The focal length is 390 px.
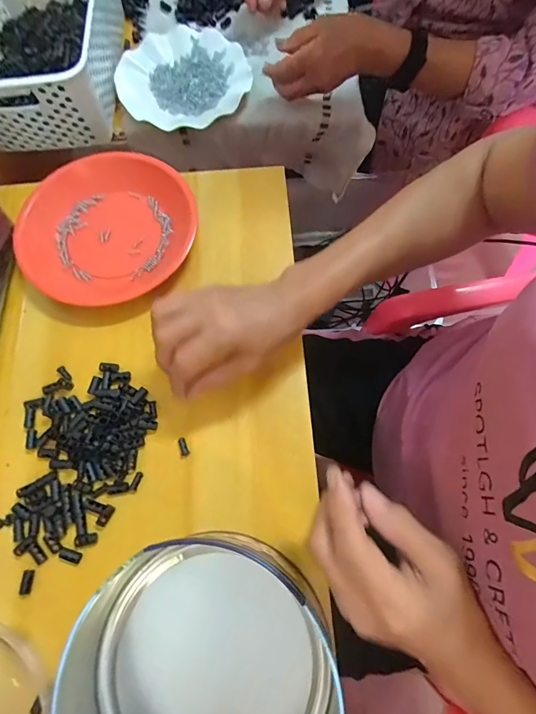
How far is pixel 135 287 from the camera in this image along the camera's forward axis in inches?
16.58

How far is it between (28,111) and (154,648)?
660 mm

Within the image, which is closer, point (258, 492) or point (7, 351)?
point (258, 492)

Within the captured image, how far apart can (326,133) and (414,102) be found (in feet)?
0.573

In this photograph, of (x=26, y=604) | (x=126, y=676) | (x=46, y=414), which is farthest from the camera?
(x=126, y=676)

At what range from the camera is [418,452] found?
340 millimetres

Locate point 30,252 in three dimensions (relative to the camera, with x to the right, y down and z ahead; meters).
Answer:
(-0.258, -0.113, 0.419)

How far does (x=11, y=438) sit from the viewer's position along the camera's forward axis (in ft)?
1.225

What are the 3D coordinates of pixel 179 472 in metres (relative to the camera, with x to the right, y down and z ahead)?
(-0.083, 0.108, 0.363)

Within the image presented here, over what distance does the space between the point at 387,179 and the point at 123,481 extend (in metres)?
0.640

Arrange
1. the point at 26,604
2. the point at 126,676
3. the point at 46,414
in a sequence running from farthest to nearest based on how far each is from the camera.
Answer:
the point at 126,676 → the point at 46,414 → the point at 26,604

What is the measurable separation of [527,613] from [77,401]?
379 mm

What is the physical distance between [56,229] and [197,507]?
35.1cm

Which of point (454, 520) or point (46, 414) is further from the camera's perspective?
point (46, 414)

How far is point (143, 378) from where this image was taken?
1.285ft

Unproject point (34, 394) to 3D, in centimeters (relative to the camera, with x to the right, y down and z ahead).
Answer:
(-23.2, 3.7, 38.3)

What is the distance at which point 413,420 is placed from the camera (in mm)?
366

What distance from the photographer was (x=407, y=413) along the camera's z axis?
0.383m

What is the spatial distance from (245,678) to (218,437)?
12.80 inches

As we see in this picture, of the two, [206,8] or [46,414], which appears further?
[206,8]

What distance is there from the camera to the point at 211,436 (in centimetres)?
37.4

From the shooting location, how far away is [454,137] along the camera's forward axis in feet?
1.981

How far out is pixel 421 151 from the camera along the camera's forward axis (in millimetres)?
630
